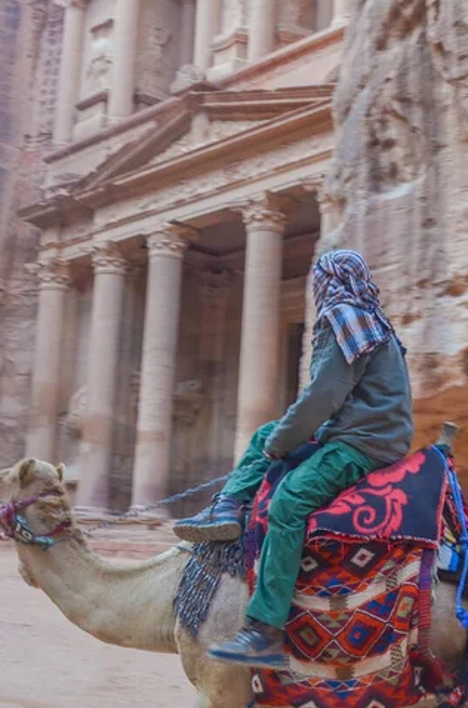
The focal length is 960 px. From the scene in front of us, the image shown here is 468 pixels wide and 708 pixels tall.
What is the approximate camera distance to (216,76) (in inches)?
1103

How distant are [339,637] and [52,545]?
150 cm

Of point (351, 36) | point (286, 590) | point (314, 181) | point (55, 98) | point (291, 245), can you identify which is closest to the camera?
point (286, 590)

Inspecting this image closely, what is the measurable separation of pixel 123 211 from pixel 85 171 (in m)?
4.67

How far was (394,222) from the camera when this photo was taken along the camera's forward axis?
7361 millimetres

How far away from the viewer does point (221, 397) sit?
2912cm

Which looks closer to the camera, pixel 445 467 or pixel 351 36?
pixel 445 467

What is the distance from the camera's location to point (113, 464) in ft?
90.9

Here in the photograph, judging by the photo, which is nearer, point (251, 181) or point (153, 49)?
point (251, 181)

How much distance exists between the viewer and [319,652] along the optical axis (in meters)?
3.79

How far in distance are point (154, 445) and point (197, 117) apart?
28.2ft

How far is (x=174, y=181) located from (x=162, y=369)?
500 cm

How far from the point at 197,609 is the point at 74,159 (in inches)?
1137

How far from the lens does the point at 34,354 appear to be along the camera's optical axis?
30159 mm

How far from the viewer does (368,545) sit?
12.4 feet

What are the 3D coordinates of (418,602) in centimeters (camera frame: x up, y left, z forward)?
(-97, -72, 371)

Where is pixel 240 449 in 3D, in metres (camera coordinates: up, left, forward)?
(-2.23, -0.16, 22.35)

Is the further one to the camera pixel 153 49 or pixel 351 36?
pixel 153 49

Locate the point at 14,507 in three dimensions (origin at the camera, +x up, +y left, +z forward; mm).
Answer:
(-727, 1043, 4545)

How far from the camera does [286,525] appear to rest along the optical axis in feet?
12.3

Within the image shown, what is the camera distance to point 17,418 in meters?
30.3

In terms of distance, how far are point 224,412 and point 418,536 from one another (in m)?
25.1

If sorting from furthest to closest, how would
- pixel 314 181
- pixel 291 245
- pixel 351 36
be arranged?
pixel 291 245
pixel 314 181
pixel 351 36
